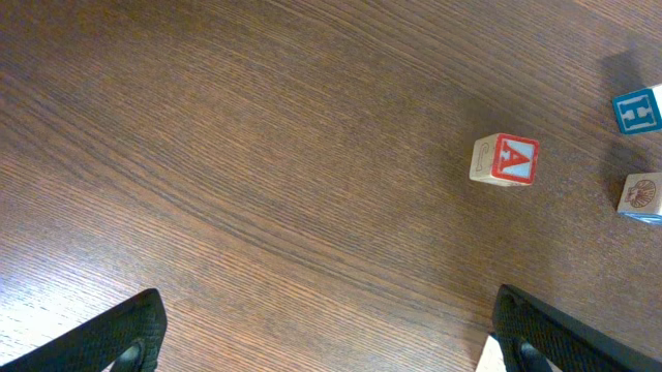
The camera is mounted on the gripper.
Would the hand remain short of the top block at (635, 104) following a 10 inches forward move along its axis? No.
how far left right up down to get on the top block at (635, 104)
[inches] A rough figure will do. 9 inches to the right / 1 inch up.
